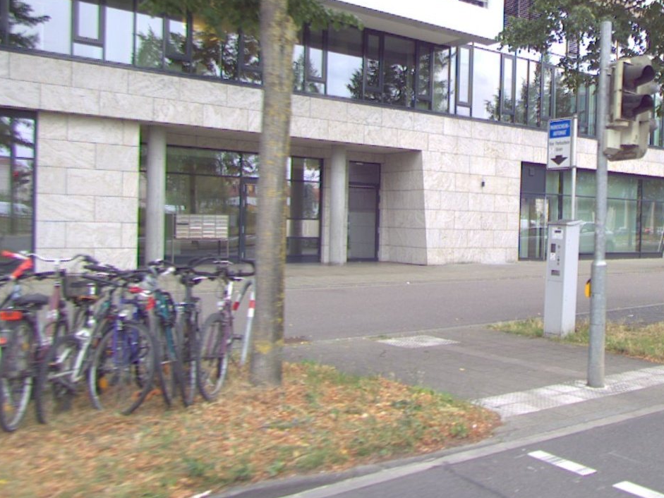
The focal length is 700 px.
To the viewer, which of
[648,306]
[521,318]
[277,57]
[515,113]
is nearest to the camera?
[277,57]

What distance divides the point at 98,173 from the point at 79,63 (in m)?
2.47

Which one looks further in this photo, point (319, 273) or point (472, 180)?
point (472, 180)

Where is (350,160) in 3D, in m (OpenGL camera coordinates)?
(0.66, 2.82, -23.48)

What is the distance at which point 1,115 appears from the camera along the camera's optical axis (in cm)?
1733

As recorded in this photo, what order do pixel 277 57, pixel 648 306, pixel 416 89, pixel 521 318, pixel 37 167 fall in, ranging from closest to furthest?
pixel 277 57 → pixel 521 318 → pixel 648 306 → pixel 37 167 → pixel 416 89

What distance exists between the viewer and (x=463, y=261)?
23.2 metres

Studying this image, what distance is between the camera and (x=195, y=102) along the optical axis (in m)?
18.8

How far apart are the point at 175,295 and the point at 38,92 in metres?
12.5

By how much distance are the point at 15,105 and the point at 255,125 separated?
18.0ft

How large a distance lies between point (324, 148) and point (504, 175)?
6320 millimetres

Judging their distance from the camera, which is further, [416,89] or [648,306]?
[416,89]

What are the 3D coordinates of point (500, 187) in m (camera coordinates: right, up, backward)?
(5.88, 2.05, -23.89)

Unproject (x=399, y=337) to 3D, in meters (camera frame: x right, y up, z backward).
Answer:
(0.95, -1.20, -9.88)

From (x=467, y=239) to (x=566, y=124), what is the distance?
1329 cm

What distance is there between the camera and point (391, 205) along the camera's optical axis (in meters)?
24.1

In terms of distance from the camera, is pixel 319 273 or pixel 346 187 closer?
pixel 319 273

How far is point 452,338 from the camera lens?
31.6ft

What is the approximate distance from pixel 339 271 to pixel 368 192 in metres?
6.88

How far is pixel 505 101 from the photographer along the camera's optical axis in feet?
80.0

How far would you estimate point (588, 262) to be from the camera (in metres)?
24.2

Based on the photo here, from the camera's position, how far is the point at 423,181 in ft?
73.5

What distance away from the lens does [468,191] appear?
2318 cm
